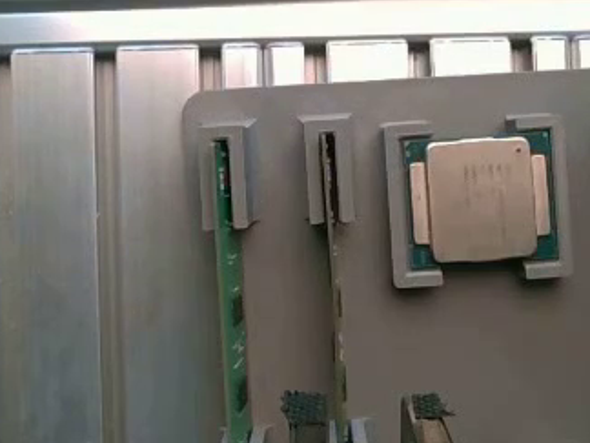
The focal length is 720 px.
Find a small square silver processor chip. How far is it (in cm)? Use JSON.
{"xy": [481, 186], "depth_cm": 25.3}
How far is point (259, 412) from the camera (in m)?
0.260
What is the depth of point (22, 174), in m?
0.269
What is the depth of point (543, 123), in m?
0.258
